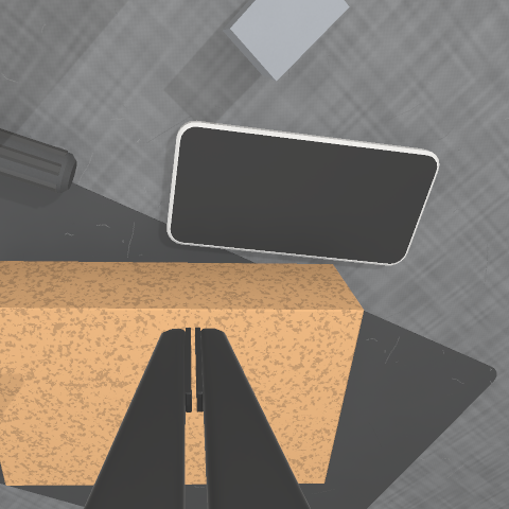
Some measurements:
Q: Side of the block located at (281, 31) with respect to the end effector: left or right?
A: right
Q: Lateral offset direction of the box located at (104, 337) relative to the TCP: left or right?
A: left
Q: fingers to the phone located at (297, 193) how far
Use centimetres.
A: 15.4 cm
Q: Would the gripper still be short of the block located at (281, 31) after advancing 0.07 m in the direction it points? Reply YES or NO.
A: YES
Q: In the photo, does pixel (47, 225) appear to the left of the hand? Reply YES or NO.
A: YES
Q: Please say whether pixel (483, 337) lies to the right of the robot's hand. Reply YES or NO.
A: YES
